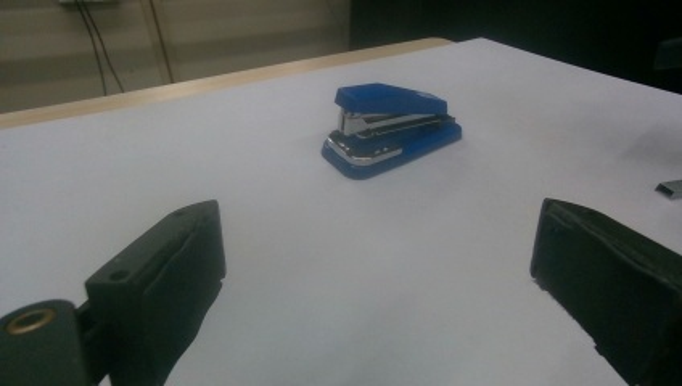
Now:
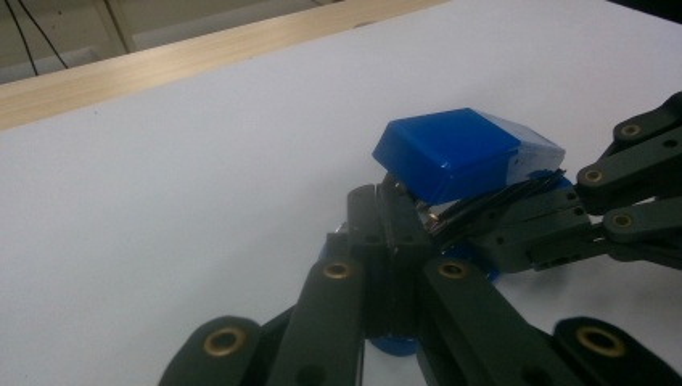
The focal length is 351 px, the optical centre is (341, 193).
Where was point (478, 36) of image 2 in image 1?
[432, 68]
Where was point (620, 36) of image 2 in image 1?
[527, 71]
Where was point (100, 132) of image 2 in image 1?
[206, 101]
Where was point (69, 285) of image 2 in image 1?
[201, 151]
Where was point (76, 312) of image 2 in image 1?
[205, 159]
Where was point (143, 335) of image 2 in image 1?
[237, 167]
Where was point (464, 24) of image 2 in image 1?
[424, 62]
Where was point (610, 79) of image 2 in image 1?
[510, 91]
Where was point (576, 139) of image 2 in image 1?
[476, 115]
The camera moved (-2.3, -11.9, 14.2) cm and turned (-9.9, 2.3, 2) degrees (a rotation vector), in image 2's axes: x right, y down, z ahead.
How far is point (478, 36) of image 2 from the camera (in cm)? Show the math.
In image 1: (432, 68)
Lens distortion: small
Corrected for the turn = (432, 68) rotated by (9.9, -2.3, -2) degrees = (418, -7)
Parallax in x = 418 - 478 = -60 px
Pixels from centre = 418 - 341 = 77 px
Depth = (focal length * move right - pixels from centre * move ahead) / parallax = (351 * (-2.3) - 77 * 14.2) / (-60) = (-807.3 - 1093.4) / (-60) = -1900.7 / (-60) = 31.7 cm
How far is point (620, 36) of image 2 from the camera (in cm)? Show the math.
In image 1: (527, 71)
Lens distortion: small
Corrected for the turn = (527, 71) rotated by (9.9, -2.3, -2) degrees = (518, -5)
Parallax in x = 518 - 620 = -102 px
Pixels from centre = 518 - 341 = 177 px
Depth = (focal length * move right - pixels from centre * move ahead) / parallax = (351 * (-2.3) - 177 * 14.2) / (-102) = (-807.3 - 2513.4) / (-102) = -3320.7 / (-102) = 32.6 cm
